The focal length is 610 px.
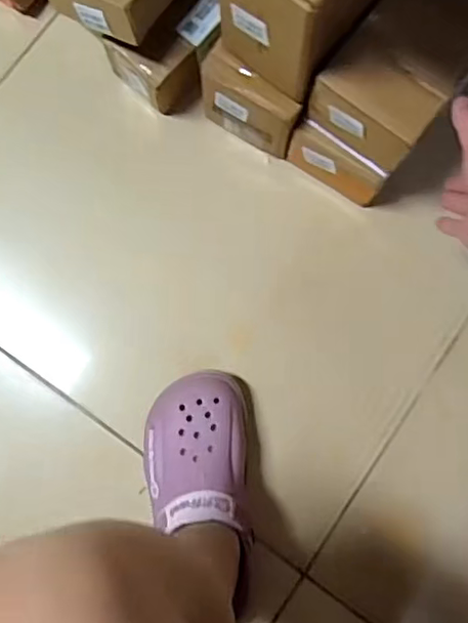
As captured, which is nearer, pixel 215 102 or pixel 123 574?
pixel 123 574

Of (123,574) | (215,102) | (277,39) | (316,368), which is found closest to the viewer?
(123,574)

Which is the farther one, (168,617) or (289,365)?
(289,365)

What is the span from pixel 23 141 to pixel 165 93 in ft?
0.655

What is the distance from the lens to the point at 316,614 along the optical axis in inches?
25.90

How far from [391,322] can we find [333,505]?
0.213 metres

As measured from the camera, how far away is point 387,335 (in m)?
0.697

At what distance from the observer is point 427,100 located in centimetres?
53.4

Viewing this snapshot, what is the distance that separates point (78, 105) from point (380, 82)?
1.243ft

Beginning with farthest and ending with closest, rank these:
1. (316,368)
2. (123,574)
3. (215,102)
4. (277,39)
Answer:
1. (316,368)
2. (215,102)
3. (277,39)
4. (123,574)

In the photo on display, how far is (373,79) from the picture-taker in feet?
1.778

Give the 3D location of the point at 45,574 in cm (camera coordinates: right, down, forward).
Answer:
(-7.8, 10.8, 26.2)

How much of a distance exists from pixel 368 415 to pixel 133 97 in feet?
1.518

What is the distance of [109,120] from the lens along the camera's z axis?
0.741m

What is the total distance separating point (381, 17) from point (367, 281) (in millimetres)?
280

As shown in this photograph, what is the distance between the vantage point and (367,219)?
692 millimetres

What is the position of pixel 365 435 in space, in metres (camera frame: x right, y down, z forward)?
(0.146, 0.137, 0.691)

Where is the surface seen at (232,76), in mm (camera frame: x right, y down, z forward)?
(-1, -234, 598)

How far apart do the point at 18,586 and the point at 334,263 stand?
52.0 cm

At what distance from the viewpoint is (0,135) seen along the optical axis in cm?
72.9

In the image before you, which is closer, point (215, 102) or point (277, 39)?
point (277, 39)

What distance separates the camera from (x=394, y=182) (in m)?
0.679

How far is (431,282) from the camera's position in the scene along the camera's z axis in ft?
2.247
